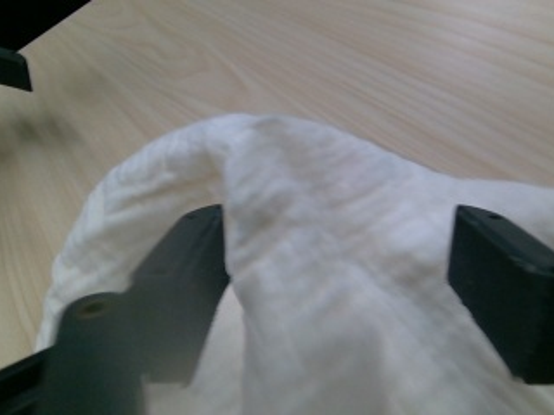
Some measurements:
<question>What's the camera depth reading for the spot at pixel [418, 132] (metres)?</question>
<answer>0.179 m</answer>
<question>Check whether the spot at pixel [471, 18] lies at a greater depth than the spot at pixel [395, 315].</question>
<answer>Yep</answer>
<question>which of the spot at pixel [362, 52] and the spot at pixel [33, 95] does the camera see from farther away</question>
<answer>The spot at pixel [33, 95]</answer>
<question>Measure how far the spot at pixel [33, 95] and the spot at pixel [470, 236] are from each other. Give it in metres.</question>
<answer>0.377 m</answer>
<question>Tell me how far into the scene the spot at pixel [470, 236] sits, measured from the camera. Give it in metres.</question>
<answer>0.085 m</answer>
